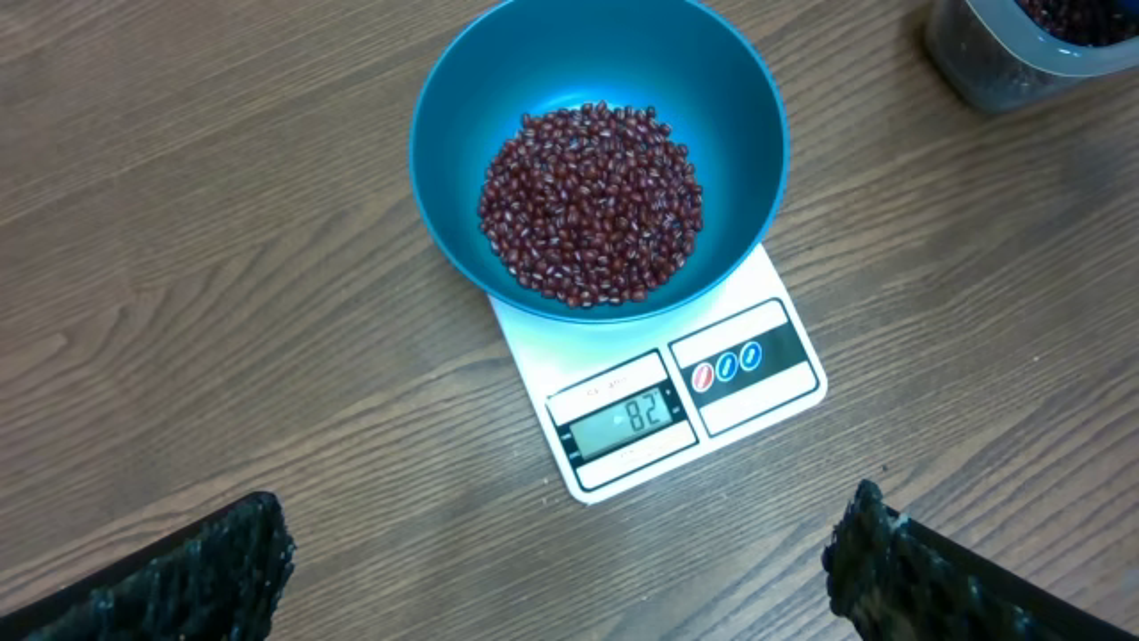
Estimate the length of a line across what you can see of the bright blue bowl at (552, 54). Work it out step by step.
True size ~ 16.8 cm
Edges: (410, 161), (789, 161)
Apparent size = 789 - 410 = 379 px
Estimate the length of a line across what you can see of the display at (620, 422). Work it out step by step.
True size ~ 5.1 cm
Edges: (577, 441), (664, 404)
Apparent size = sqrt((664 - 577)**2 + (441 - 404)**2) = 95 px
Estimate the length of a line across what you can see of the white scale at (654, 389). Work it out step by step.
True size ~ 15.2 cm
Edges: (534, 404), (789, 300)
Apparent size = sqrt((789 - 534)**2 + (404 - 300)**2) = 275 px
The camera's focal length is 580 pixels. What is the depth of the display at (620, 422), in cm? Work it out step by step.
Depth = focal length * true size / apparent size = 580 * 5.1 / 95 = 31.1 cm
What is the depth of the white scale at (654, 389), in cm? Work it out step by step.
Depth = focal length * true size / apparent size = 580 * 15.2 / 275 = 32.1 cm
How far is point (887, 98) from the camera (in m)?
0.368
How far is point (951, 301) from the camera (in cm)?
33.7
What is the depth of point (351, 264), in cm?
35.6
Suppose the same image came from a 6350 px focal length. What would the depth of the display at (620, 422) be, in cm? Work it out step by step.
Depth = focal length * true size / apparent size = 6350 * 5.1 / 95 = 340.9 cm
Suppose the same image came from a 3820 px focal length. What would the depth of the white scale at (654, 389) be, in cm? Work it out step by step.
Depth = focal length * true size / apparent size = 3820 * 15.2 / 275 = 211.1 cm
